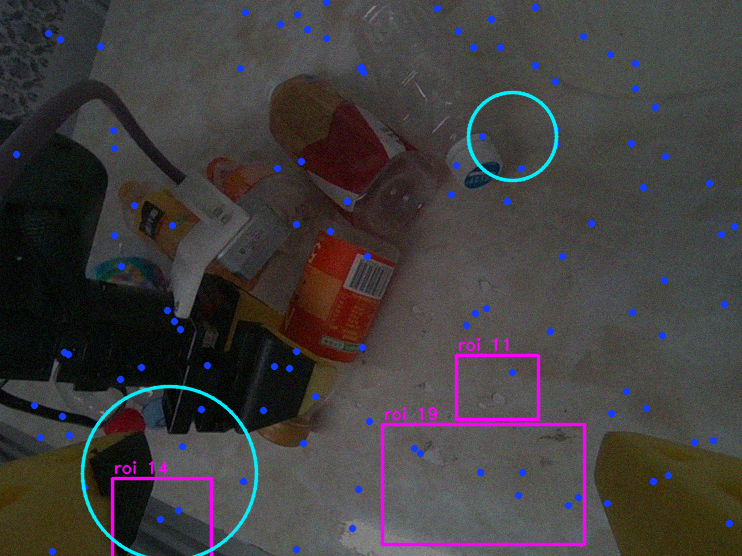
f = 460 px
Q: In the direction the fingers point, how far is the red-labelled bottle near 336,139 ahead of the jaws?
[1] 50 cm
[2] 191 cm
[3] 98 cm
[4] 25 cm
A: [4]
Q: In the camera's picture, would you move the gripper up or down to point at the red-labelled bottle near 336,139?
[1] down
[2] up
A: [2]
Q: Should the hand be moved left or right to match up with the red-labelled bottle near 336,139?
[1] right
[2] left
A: [2]
